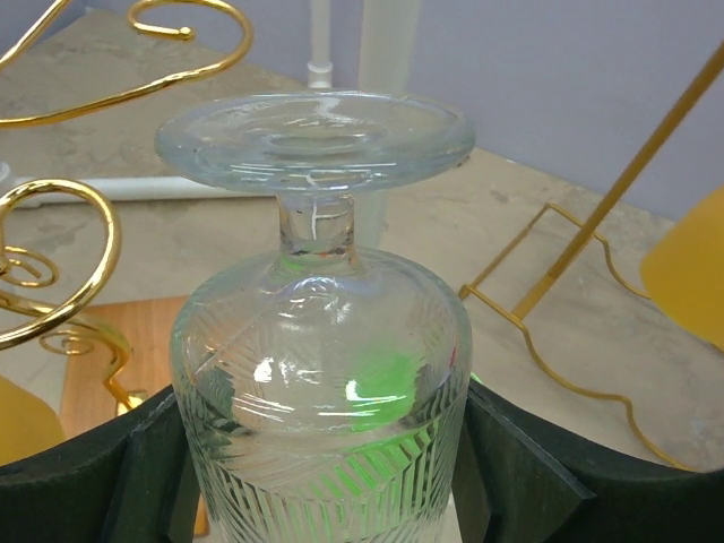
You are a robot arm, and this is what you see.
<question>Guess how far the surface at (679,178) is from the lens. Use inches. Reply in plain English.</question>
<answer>The surface at (679,178) sits 22.3 inches from the camera.</answer>
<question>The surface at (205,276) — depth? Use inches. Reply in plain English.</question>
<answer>The range from the camera to the surface at (205,276) is 19.8 inches.</answer>
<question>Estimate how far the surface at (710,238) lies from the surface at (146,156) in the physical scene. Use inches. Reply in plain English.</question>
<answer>The distance from the surface at (146,156) to the surface at (710,238) is 22.3 inches.</answer>
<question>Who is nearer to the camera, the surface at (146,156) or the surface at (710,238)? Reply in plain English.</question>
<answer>Of the surface at (146,156) and the surface at (710,238), the camera is closer to the surface at (710,238).</answer>
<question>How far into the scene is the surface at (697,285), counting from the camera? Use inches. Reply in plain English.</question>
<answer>From the look of it, the surface at (697,285) is 11.6 inches from the camera.</answer>
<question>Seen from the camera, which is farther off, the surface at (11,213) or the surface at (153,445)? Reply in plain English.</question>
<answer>From the camera's viewpoint, the farther of the surface at (11,213) and the surface at (153,445) is the surface at (11,213).</answer>
